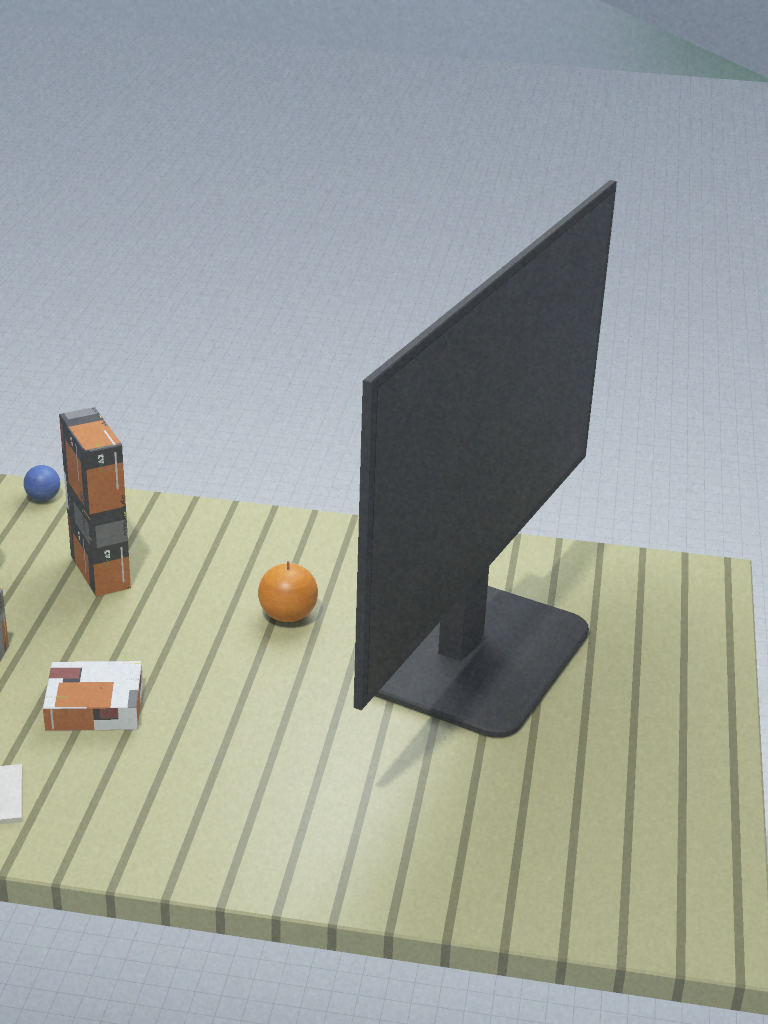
1. I need to know: is the ball at 41,483 over 10 ft from the camera? Yes or no?
no
2. What's the range from the camera to the monitor at 477,482 in feet? Reply in plain English.
Its depth is about 4.8 ft.
3. Give the depth of the box at 95,500 relative to the camera. Give it in feet. Reply in plain English.
Depth: 5.4 ft.
4. how far away is point 499,634 from the camera in this shot
Give it in feet. Reply in plain English.
Roughly 5.4 ft.
